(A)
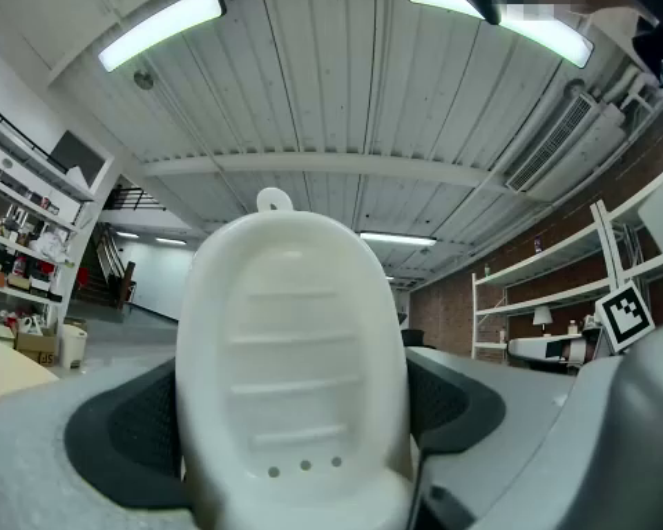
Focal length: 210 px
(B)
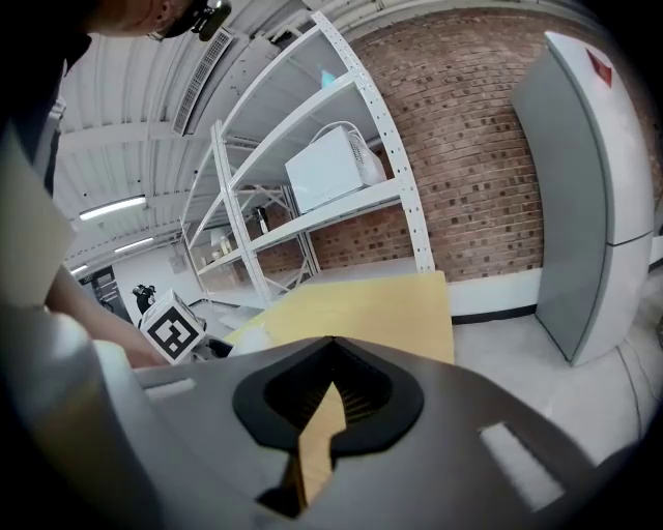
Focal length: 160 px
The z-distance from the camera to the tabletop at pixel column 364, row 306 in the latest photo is 0.4 m.
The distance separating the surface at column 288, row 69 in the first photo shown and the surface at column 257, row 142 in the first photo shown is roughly 0.9 m.
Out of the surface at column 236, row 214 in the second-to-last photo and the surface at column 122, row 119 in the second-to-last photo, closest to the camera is the surface at column 122, row 119 in the second-to-last photo.
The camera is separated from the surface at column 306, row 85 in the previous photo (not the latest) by 1.3 m.
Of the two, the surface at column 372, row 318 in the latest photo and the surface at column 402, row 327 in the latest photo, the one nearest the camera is the surface at column 402, row 327 in the latest photo.
